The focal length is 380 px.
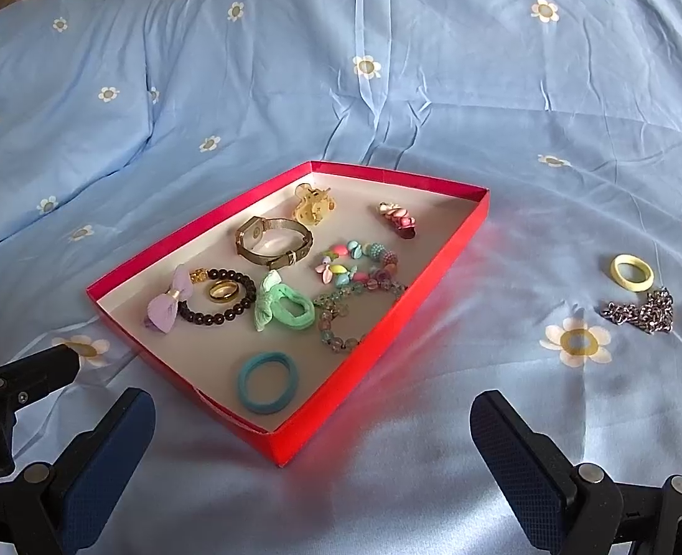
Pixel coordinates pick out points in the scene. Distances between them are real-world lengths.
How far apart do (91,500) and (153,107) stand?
94.3 centimetres

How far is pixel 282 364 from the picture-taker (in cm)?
21.3

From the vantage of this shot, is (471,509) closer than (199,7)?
Yes

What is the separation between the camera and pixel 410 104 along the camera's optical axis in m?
0.549

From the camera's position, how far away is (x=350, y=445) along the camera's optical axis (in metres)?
0.157

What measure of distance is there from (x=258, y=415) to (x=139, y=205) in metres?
0.447

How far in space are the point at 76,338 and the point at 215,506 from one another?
19.1cm

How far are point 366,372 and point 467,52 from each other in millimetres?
551

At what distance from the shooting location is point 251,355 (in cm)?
22.2

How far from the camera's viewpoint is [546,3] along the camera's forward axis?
43.9 centimetres

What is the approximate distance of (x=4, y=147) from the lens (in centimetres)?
52.1

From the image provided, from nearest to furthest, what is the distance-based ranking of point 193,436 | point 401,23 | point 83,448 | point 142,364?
point 83,448 < point 193,436 < point 142,364 < point 401,23

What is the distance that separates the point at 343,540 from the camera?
11.6 centimetres

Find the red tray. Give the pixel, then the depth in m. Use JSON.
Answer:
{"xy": [367, 348], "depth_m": 0.189}

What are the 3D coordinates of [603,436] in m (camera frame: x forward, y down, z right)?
(0.135, 0.072, 0.123)

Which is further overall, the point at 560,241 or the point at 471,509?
the point at 560,241

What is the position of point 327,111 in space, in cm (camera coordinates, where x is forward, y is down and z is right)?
(59.4, -27.5, -1.9)

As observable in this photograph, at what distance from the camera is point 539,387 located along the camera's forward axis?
0.170 metres
